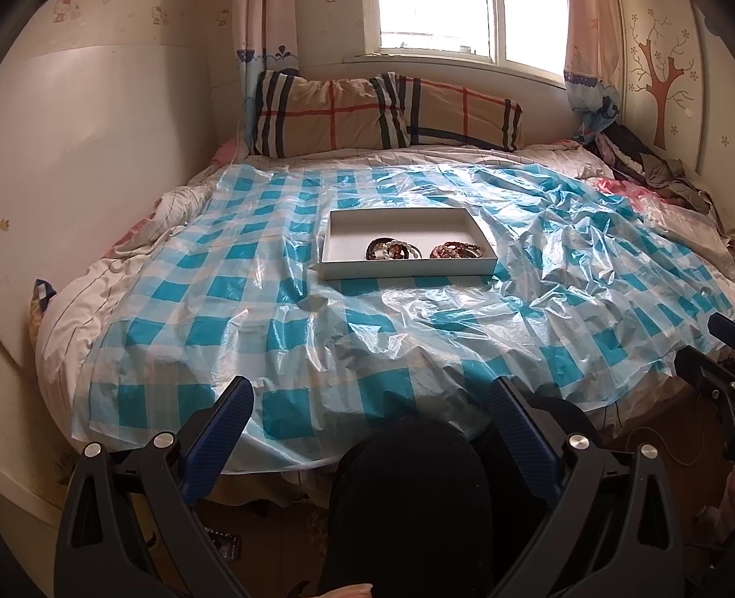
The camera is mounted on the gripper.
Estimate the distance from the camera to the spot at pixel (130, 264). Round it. 48 cm
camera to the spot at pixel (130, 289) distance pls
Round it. 40 cm
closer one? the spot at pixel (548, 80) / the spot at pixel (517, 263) The spot at pixel (517, 263)
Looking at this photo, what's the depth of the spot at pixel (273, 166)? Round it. 100 cm
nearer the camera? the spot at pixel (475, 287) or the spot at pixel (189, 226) The spot at pixel (475, 287)
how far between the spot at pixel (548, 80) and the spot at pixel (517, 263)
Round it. 137 cm
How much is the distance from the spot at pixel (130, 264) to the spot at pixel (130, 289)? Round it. 13 cm
